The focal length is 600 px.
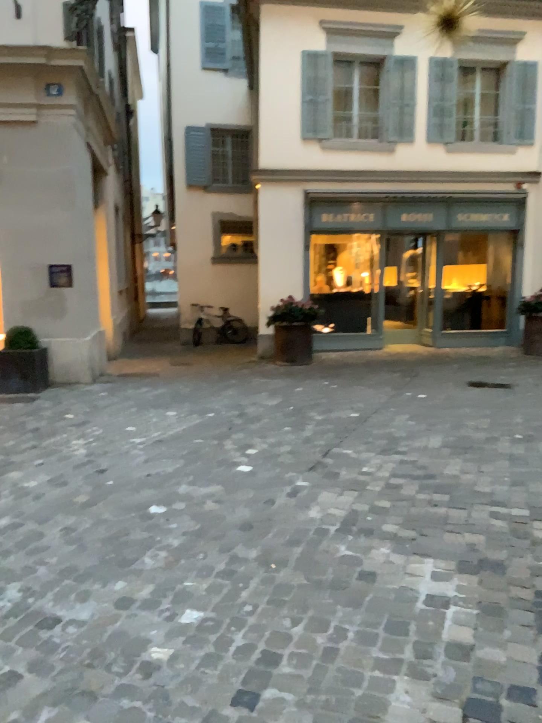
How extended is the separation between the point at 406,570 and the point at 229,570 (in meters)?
0.80

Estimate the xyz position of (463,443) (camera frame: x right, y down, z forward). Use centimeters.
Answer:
(148, 69, 462)

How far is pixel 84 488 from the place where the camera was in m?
3.78

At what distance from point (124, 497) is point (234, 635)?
1561mm

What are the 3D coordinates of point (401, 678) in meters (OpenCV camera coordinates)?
(0.44, 1.09, 2.03)

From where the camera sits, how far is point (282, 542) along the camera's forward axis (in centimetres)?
302

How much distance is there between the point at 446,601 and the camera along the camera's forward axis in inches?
96.7

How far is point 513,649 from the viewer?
2168 millimetres

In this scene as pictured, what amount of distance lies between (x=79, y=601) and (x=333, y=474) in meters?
1.94

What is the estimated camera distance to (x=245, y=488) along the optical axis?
3752 mm

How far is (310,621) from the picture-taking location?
92.1 inches

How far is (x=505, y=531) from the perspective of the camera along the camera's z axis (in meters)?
3.07

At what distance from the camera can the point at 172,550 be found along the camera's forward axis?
294cm

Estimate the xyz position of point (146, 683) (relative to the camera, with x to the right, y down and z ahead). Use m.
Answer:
(-0.41, 1.11, 2.02)

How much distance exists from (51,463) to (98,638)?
2.23 metres

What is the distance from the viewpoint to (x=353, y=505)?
347 centimetres
